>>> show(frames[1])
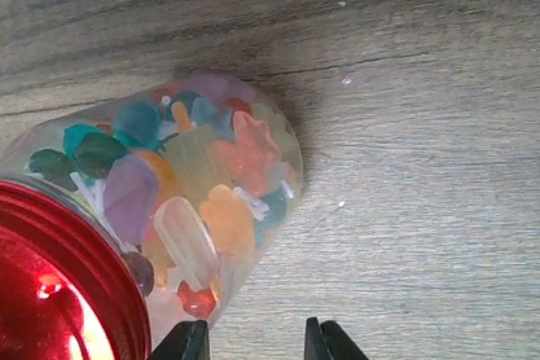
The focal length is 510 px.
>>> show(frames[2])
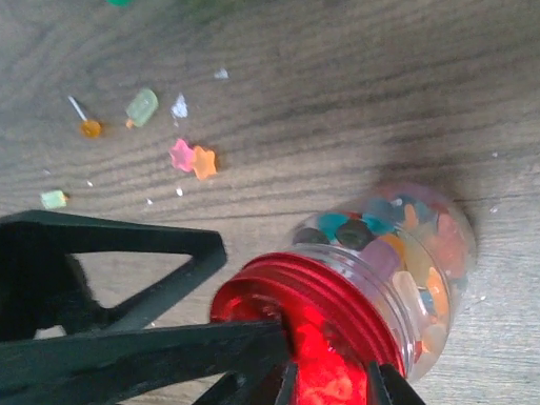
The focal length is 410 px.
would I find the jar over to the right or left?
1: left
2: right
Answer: 2: right
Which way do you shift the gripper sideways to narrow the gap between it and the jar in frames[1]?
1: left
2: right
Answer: 1: left
